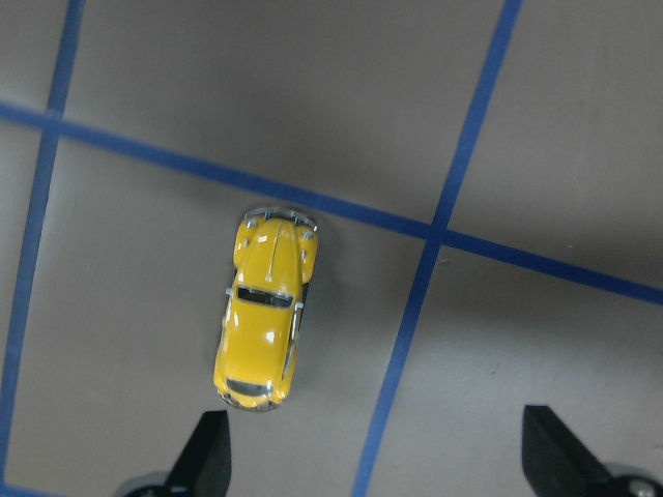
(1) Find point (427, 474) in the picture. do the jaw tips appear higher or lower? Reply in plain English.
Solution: In the picture, the jaw tips appear higher than point (427, 474).
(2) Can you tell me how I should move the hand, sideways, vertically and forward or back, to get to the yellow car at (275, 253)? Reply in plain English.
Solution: The TCP reaches the yellow car at (275, 253) after a tool-frame translation of 0.046 meters to the left, 0.044 meters up and 0.115 meters forward.
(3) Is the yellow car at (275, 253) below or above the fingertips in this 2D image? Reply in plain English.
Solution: In the 2D image, the yellow car at (275, 253) is above the fingertips.
